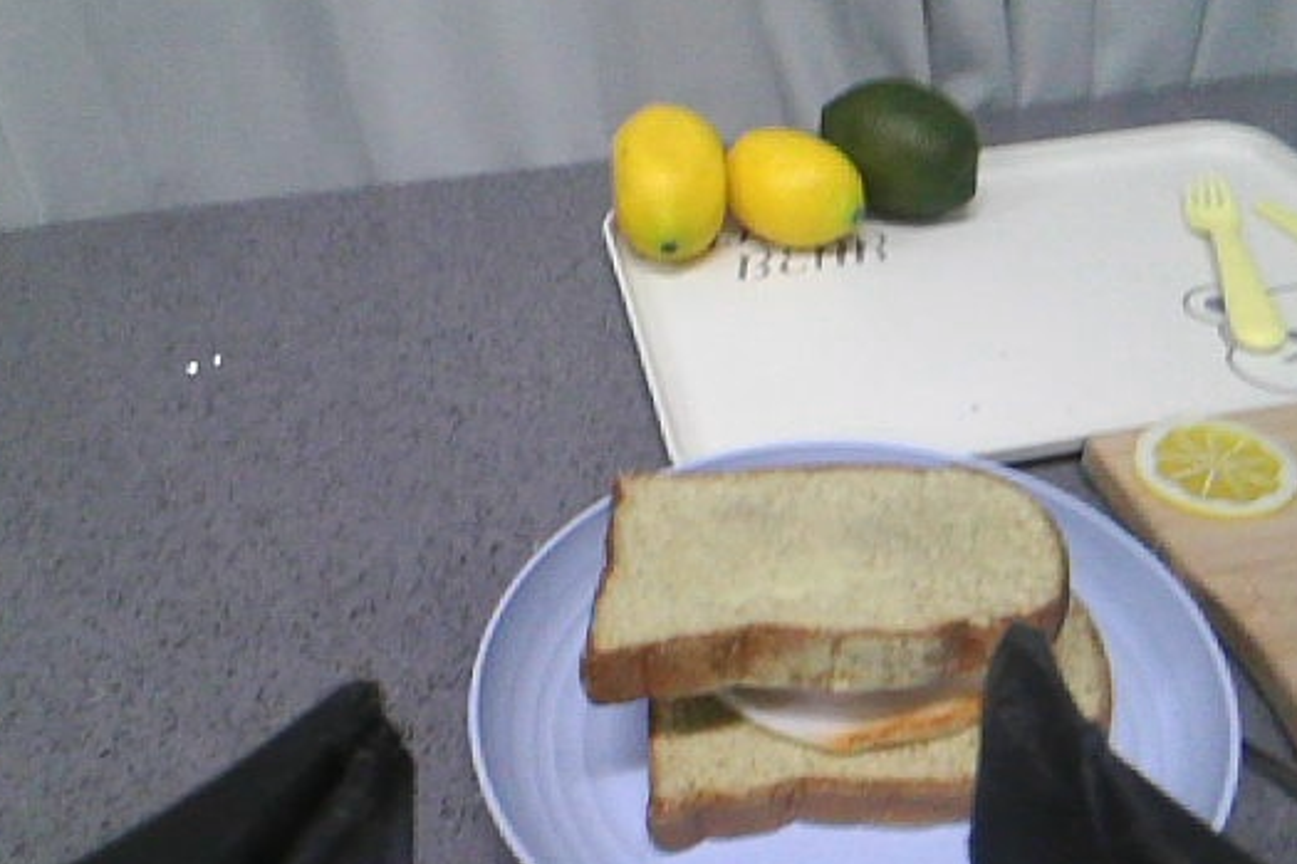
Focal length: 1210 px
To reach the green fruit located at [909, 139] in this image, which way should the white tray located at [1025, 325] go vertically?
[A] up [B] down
[A] up
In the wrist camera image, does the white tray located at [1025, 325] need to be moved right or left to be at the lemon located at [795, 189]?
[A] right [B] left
[B] left
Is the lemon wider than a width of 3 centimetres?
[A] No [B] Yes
[B] Yes
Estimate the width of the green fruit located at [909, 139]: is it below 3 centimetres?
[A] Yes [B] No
[B] No
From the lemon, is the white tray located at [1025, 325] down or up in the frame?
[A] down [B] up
[A] down
